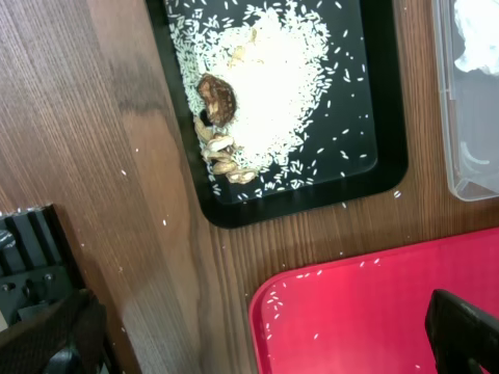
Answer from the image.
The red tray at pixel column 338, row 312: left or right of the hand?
right
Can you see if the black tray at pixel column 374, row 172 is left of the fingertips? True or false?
false
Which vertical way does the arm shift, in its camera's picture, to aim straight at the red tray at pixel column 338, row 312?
down
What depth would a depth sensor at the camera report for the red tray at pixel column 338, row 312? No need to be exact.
380 mm
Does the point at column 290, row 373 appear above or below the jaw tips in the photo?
below
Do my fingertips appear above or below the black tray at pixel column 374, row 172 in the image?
below
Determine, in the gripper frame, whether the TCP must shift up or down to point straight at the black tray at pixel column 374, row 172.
down
